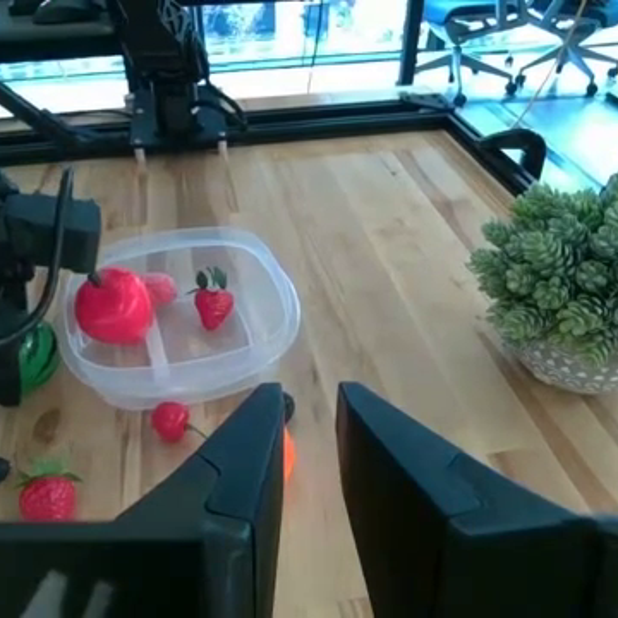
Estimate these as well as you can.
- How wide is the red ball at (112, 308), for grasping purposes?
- 5.7 cm
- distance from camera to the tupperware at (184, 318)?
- 46.5 cm
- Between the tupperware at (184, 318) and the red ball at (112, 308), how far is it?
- 7.1 cm
